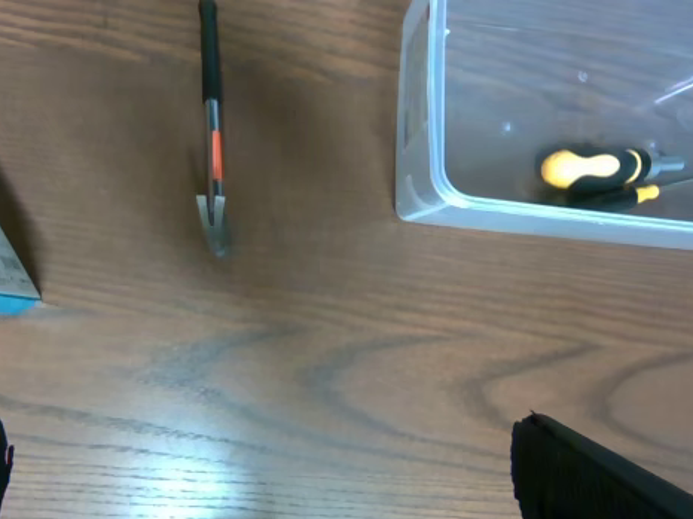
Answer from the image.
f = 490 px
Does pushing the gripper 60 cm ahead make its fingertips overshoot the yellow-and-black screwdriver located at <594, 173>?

yes

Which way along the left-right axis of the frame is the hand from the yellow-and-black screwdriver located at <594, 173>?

left

